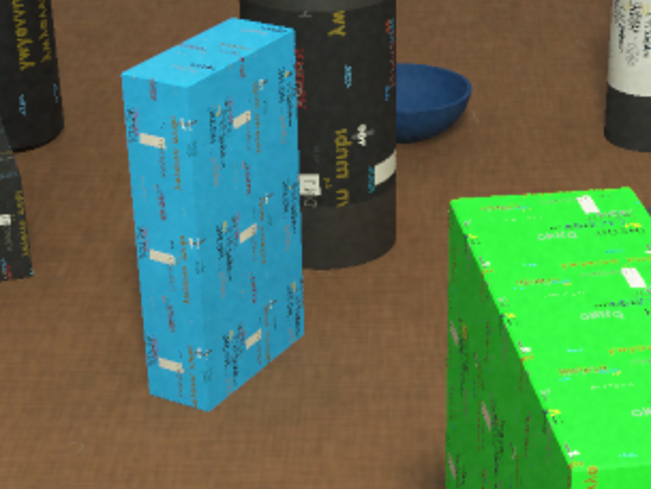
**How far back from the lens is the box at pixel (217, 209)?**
79.5 centimetres.

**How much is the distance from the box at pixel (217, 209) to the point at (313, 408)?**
11.4 centimetres.

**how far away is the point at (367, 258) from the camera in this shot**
97.4 centimetres.

